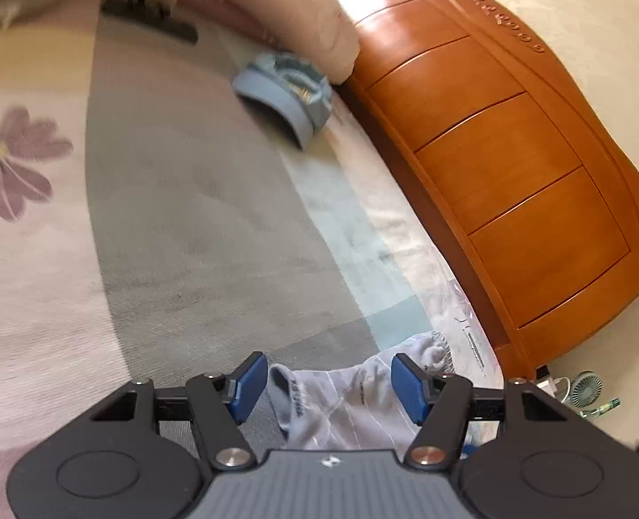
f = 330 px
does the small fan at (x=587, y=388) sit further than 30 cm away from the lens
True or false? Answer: True.
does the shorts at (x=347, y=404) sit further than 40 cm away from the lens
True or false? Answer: False.
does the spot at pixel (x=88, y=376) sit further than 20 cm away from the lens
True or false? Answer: False.
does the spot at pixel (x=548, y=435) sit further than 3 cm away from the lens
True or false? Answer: True.
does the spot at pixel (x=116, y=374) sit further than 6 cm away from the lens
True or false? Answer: True.
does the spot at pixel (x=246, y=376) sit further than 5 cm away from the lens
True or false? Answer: True.
